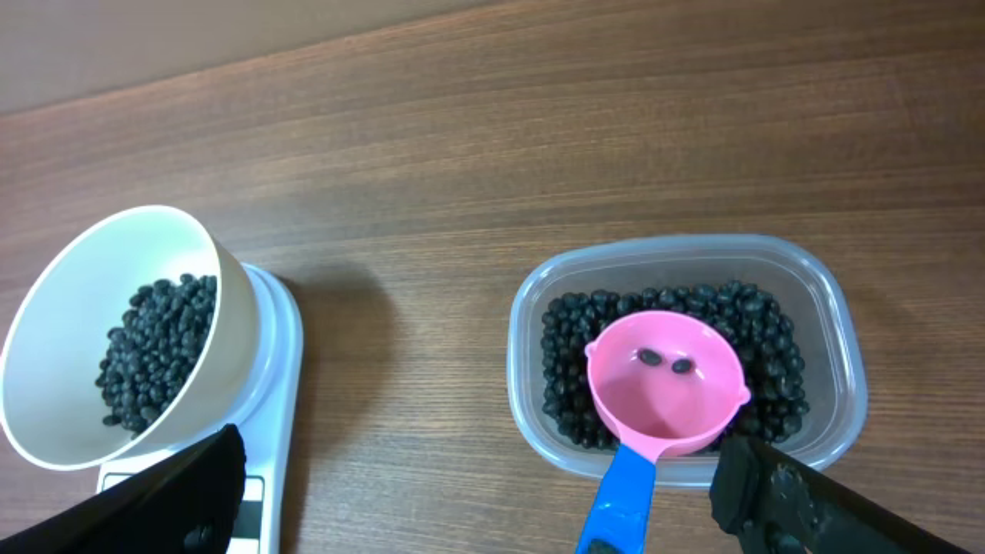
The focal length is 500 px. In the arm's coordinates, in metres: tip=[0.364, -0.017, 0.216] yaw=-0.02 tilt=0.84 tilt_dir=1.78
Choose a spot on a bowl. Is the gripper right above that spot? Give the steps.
Bowl: at (148, 245)
Spot straight below the gripper: (566, 470)
Error right in the image ≈ -0.293 m
Error up in the image ≈ 0.149 m
Image right, in the arm's axes = (cos(yaw), sin(yaw)) = (cos(-0.02), sin(-0.02)) = (1.000, -0.020)
Image up, in the arm's axes = (-sin(yaw), cos(yaw)) = (0.020, 1.000)
Move = error right × image right + error up × image up = -0.293 × (1.000, -0.020) + 0.149 × (0.020, 1.000) = (-0.290, 0.155) m
Goal = tip + move = (0.364, -0.017) + (-0.290, 0.155) = (0.074, 0.138) m
Distance to move = √((-0.290)² + 0.155²) = 0.329 m
Lined up (within 0.02 m)? 0.329 ≥ 0.02, so no
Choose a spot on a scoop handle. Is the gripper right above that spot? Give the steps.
Scoop handle: at (617, 520)
Spot straight below the gripper: (566, 470)
Error right in the image ≈ 0.022 m
Error up in the image ≈ -0.020 m
Image right, in the arm's axes = (cos(yaw), sin(yaw)) = (cos(-0.02), sin(-0.02)) = (1.000, -0.020)
Image up, in the arm's axes = (-sin(yaw), cos(yaw)) = (0.020, 1.000)
Move = error right × image right + error up × image up = 0.022 × (1.000, -0.020) + (-0.020) × (0.020, 1.000) = (0.022, -0.020) m
Goal = tip + move = (0.364, -0.017) + (0.022, -0.020) = (0.386, -0.037) m
Distance to move = √(0.022² + (-0.020)²) = 0.030 m
Lined up (within 0.02 m)? 0.030 ≥ 0.02, so no
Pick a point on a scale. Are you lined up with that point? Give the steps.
Scale: at (262, 413)
Spot straight below the gripper: (566, 470)
Error right in the image ≈ -0.213 m
Error up in the image ≈ 0.037 m
Image right, in the arm's axes = (cos(yaw), sin(yaw)) = (cos(-0.02), sin(-0.02)) = (1.000, -0.020)
Image up, in the arm's axes = (-sin(yaw), cos(yaw)) = (0.020, 1.000)
Move = error right × image right + error up × image up = -0.213 × (1.000, -0.020) + 0.037 × (0.020, 1.000) = (-0.212, 0.041) m
Goal = tip + move = (0.364, -0.017) + (-0.212, 0.041) = (0.152, 0.024) m
Distance to move = √((-0.212)² + 0.041²) = 0.216 m
Lined up (within 0.02 m)? 0.216 ≥ 0.02, so no
